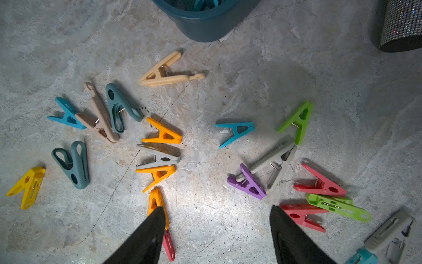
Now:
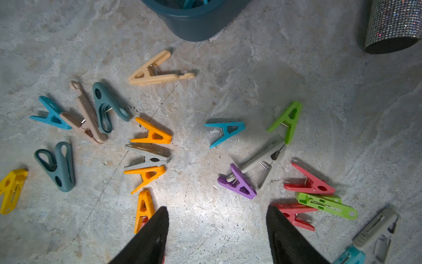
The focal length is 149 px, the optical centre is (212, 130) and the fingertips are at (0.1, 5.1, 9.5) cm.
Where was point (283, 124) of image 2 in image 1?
[293, 124]
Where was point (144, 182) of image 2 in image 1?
[155, 180]
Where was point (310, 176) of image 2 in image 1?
[321, 177]
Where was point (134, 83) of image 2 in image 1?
[145, 84]
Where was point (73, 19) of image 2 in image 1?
[87, 22]
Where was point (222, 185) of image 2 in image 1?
[231, 185]
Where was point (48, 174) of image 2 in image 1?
[64, 172]
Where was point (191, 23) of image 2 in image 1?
[202, 25]
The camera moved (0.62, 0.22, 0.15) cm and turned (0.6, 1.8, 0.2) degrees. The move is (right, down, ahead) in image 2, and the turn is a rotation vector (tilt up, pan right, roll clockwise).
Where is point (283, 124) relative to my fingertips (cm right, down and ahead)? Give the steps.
In image 1: (293, 124)
Lens distortion: small
Corrected for the turn = (293, 124) rotated by (-0.6, -1.8, -0.2) degrees = (287, 125)
Shift in x = 287 - 283 = 4 px, too small to triangulate
Estimated depth ~ 18.0 cm
Right of the camera = (x - centre x) * depth / focal length = (283 - 212) * 18.0 / 149 = 8.6 cm
Down from the camera = (y - centre y) * depth / focal length = (124 - 130) * 18.0 / 149 = -0.7 cm
From the fingertips = (right, down, depth) - fingertips = (8.6, -0.7, 18.0) - (0.1, 5.1, 9.5) = (8.5, -5.8, 8.5) cm
Between the fingers? no
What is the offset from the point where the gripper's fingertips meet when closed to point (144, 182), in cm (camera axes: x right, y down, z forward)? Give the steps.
In image 1: (155, 180)
Lens distortion: small
Corrected for the turn = (155, 180) rotated by (-0.6, -1.8, -0.2) degrees = (150, 183)
Shift in x = 150 - 144 = 6 px, too small to triangulate
Estimated depth ~ 18.0 cm
Right of the camera ~ -8.3 cm
Down from the camera ~ 5.8 cm
From the fingertips = (right, down, depth) - fingertips = (-8.3, 5.8, 18.0) - (0.1, 5.1, 9.5) = (-8.4, 0.7, 8.5) cm
Between the fingers? no
